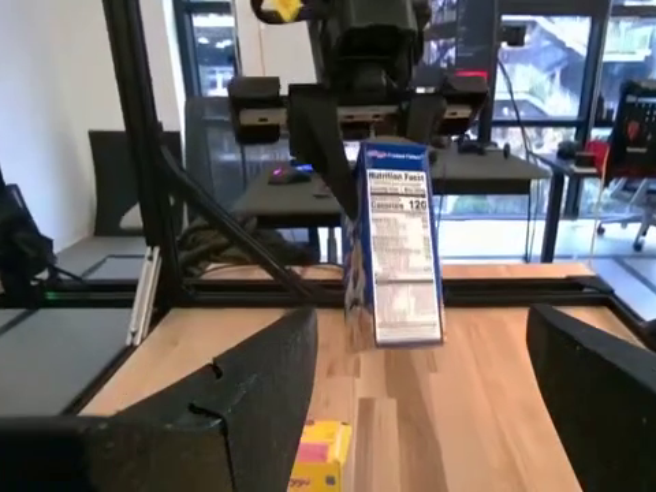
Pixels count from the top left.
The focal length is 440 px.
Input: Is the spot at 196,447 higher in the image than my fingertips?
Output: No.
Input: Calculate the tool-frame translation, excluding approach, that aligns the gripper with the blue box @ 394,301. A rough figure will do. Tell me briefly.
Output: Go 1 cm left and 6 cm down.
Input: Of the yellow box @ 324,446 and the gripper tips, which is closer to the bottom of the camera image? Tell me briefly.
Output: The yellow box @ 324,446 is nearer the bottom of the camera image than the gripper tips.
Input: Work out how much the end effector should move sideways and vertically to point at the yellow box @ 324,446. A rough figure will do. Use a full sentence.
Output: Pointing the fingers straight at the yellow box @ 324,446 calls for a shift of 5 cm left and 17 cm down.
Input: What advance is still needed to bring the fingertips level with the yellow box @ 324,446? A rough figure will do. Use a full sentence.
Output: Only counting the approach direction, the yellow box @ 324,446 is forward of the fingertip plane by 14 cm.
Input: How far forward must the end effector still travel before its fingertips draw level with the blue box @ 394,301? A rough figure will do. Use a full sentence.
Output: Moving straight along its axis, the tool tip reaches the level of the blue box @ 394,301 after 12 cm.
